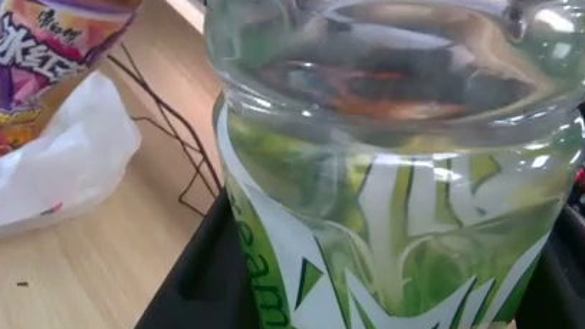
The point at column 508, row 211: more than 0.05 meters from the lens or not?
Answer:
Yes
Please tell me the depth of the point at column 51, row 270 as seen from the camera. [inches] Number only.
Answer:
12.8
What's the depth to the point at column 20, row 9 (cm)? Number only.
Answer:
27.9
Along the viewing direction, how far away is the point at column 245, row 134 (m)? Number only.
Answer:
0.078
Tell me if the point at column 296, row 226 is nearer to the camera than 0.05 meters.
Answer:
No
